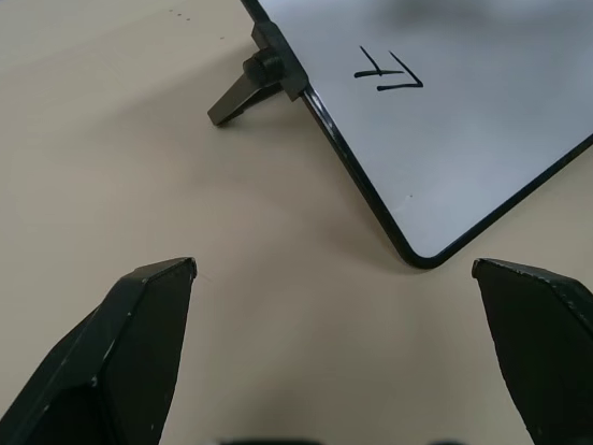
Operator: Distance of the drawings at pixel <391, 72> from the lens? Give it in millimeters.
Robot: around 180 mm
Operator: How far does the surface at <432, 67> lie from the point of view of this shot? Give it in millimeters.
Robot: around 186 mm
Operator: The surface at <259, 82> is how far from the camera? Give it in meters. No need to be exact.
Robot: around 0.15 m
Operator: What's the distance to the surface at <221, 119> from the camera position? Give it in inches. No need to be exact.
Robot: around 9 in
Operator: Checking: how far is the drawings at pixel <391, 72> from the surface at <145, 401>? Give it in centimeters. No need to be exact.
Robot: around 16 cm
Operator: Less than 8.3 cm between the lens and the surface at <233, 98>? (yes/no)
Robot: no
